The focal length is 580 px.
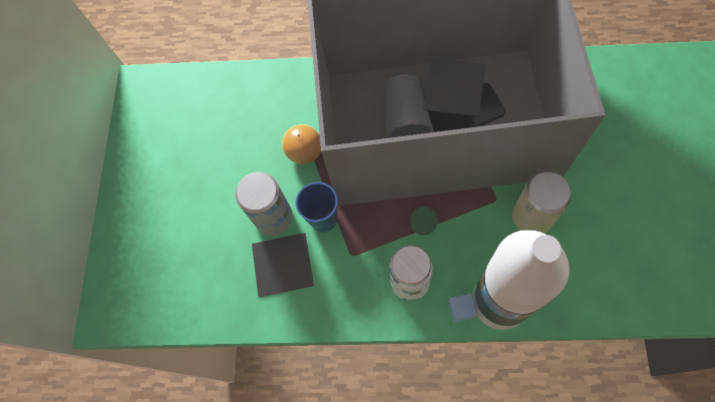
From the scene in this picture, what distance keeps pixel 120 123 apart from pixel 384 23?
0.514 meters

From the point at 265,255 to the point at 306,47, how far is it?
1.429 meters

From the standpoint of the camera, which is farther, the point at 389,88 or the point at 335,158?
the point at 389,88

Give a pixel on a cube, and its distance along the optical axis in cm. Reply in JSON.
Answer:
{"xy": [462, 308], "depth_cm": 86.9}

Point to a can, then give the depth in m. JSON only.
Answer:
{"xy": [542, 202], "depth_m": 0.824}

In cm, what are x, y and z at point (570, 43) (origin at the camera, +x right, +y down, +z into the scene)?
(31.0, -23.0, 83.1)

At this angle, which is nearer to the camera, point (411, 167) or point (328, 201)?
point (411, 167)

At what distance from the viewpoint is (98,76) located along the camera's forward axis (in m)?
1.025

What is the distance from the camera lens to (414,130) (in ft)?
3.280

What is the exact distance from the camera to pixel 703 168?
94.9 centimetres

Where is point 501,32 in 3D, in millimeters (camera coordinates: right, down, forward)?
(250, -291, 987)

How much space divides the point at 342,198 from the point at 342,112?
6.96 inches

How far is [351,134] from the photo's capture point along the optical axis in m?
1.015

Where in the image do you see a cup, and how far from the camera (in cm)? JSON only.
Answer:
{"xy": [318, 206], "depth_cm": 96.3}

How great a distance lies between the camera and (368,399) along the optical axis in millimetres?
1761

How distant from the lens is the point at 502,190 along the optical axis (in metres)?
0.962

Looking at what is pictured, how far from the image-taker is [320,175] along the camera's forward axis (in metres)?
0.995

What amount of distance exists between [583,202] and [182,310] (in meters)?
0.675

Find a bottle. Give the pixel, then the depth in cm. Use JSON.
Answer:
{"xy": [520, 279], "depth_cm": 65.1}

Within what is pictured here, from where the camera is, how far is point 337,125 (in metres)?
1.023

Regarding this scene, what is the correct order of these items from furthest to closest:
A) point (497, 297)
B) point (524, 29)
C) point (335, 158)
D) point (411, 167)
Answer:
point (524, 29) > point (411, 167) > point (335, 158) > point (497, 297)
